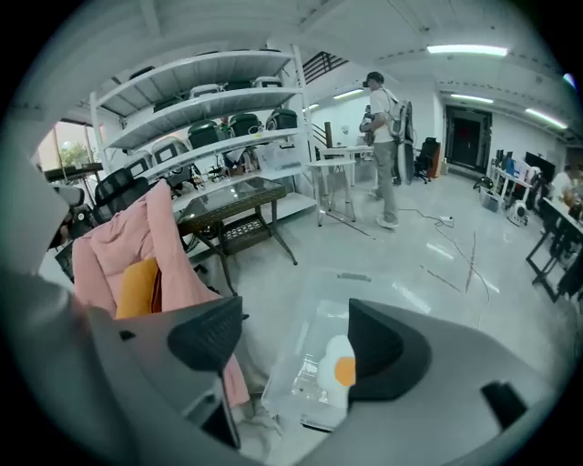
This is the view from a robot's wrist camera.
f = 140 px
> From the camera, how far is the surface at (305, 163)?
In camera coordinates, the surface at (305, 163) has a depth of 163.5 cm.
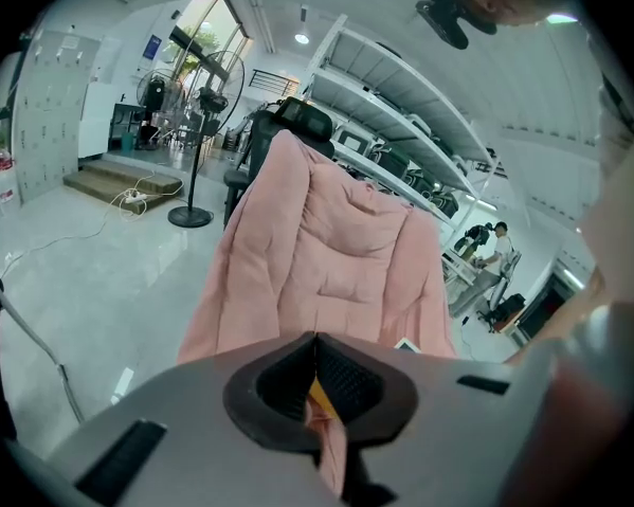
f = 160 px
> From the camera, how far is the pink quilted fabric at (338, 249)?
In camera coordinates, the pink quilted fabric at (338, 249) has a depth of 48.9 cm.
